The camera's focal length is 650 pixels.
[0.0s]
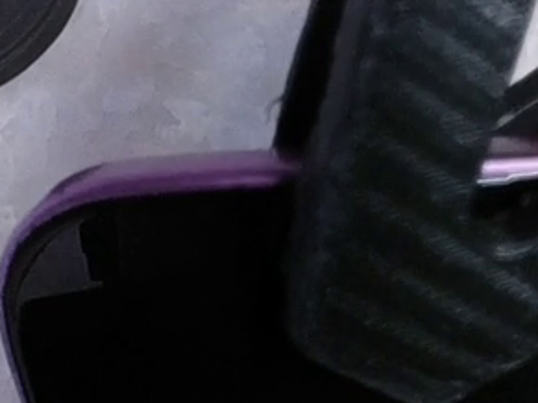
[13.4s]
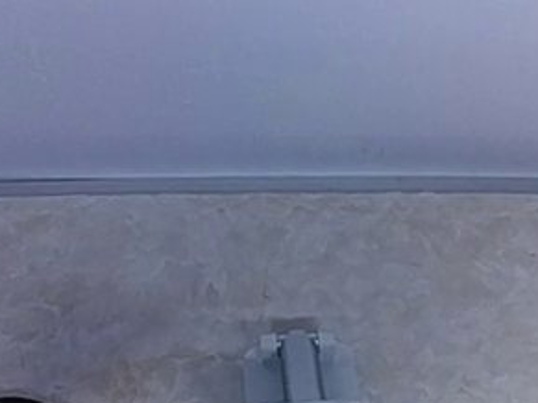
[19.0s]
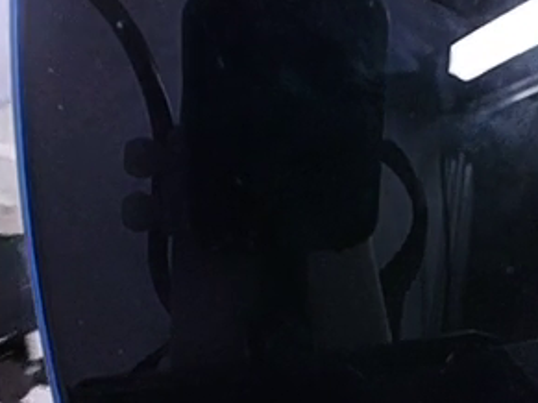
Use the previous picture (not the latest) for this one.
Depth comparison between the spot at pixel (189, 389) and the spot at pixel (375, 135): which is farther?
The spot at pixel (375, 135) lies farther out.
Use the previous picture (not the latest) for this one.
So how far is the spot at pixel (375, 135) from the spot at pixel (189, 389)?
~9.4 inches
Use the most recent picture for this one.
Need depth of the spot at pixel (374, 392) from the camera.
Around 2.5 inches.
